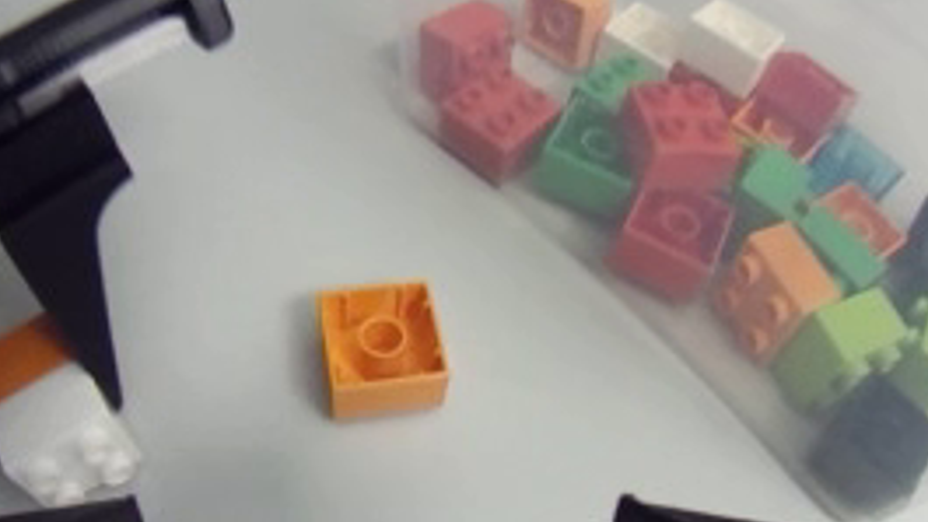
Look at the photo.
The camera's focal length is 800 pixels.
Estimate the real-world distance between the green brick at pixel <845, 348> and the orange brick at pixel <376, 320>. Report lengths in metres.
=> The distance is about 0.126 m.
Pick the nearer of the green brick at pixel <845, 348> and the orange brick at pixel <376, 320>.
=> The green brick, I think.
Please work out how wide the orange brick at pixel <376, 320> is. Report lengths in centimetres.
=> Something like 3.1 cm.
